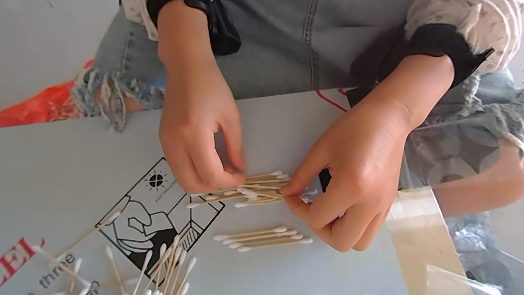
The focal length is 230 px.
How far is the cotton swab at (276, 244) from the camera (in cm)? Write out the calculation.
Edges: (236, 249), (312, 239)
Actual size: about 7.3 cm
Size in the image = sqrt((312 - 236)^2 + (249 - 239)^2) = 77 px
Distance from the camera = focal length * actual size / size in the image = 230 * 7.3 / 77 = 21.8 cm
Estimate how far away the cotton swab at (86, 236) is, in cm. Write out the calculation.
Edges: (55, 261), (120, 211)
Actual size: about 7.8 cm
Size in the image = sqrt((120 - 55)^2 + (261 - 211)^2) = 82 px
Distance from the camera = focal length * actual size / size in the image = 230 * 7.8 / 82 = 21.9 cm
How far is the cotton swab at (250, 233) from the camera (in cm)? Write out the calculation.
Edges: (213, 238), (287, 228)
Actual size: about 7.3 cm
Size in the image = sqrt((287 - 213)^2 + (238 - 228)^2) = 75 px
Distance from the camera = focal length * actual size / size in the image = 230 * 7.3 / 75 = 22.4 cm
